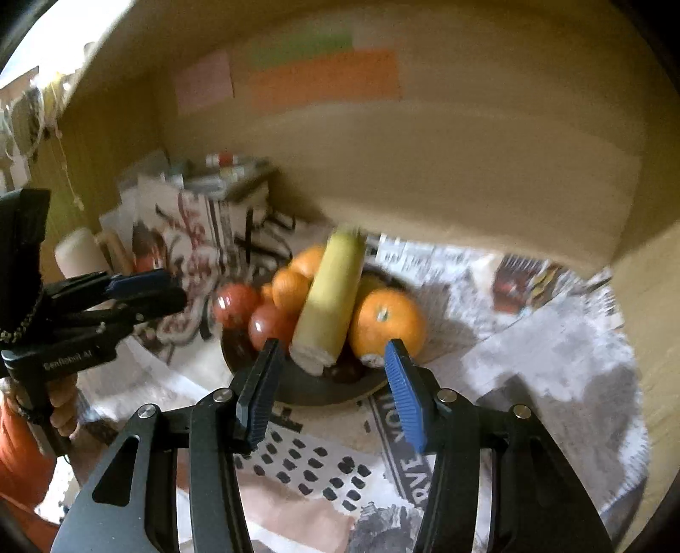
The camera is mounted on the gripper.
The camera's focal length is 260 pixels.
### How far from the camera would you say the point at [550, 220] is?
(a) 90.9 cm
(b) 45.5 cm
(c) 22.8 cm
(c)

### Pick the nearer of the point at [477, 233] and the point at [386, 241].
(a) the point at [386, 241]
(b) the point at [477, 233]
(b)

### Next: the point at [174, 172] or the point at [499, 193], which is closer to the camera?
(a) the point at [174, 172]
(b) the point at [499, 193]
(b)

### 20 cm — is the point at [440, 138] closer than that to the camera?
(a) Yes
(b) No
(b)

